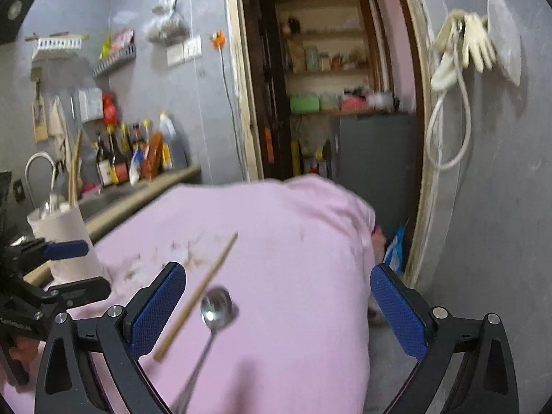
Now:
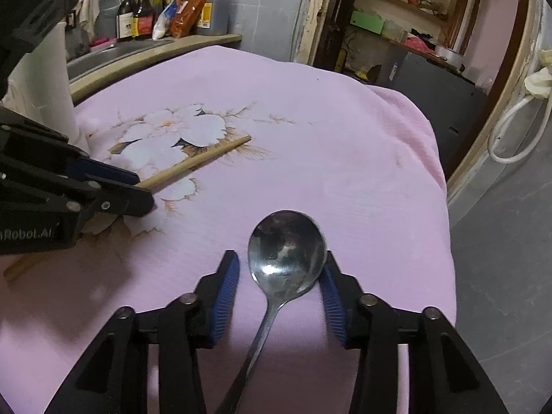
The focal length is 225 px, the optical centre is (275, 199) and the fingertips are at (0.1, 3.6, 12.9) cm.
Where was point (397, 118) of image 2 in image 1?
[304, 203]
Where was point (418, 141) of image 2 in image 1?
[325, 211]
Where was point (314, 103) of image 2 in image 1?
[245, 217]
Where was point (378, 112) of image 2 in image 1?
[293, 204]
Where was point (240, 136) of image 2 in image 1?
[197, 258]
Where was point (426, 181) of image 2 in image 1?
[330, 240]
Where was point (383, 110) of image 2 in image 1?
[295, 201]
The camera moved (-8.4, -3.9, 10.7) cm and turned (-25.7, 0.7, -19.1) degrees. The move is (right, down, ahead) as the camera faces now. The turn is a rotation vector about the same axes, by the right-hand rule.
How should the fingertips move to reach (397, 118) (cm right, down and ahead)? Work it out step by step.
Match in image 1: (304, 203)
Lens distortion: too large to triangulate
Depth by eye ≈ 25.7 cm
Right of the camera ≈ 16.5 cm
Down from the camera ≈ -11.0 cm
Offset = (right, down, depth) - fingertips = (16.5, -11.0, 25.7) - (0.1, 3.6, 12.9) = (16.4, -14.6, 12.8) cm
Would closing now pinch that exact spot? no
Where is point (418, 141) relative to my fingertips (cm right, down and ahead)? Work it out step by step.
Match in image 1: (325, 211)
Lens distortion: too large to triangulate
Depth by eye ≈ 23.2 cm
Right of the camera ≈ 17.8 cm
Down from the camera ≈ -7.3 cm
Offset = (right, down, depth) - fingertips = (17.8, -7.3, 23.2) - (0.1, 3.6, 12.9) = (17.7, -10.9, 10.3) cm
Would closing now pinch that exact spot? no
